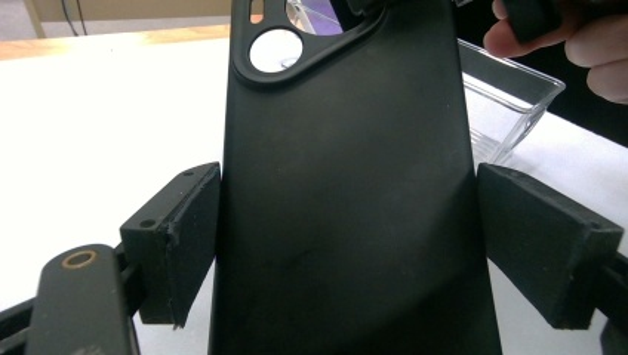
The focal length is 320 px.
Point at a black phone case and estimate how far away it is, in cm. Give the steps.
Location: (351, 274)
Edge pixels: (222, 177), (474, 177)
Span in the image = 474 − 222 = 252 px
Actual span ≈ 6.8 cm
Distance from the camera = focal length × actual span ÷ span in the image = 320 × 6.8 ÷ 252 = 8.6 cm
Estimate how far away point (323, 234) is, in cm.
8.2
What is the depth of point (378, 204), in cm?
8.4
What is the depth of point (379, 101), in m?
0.091
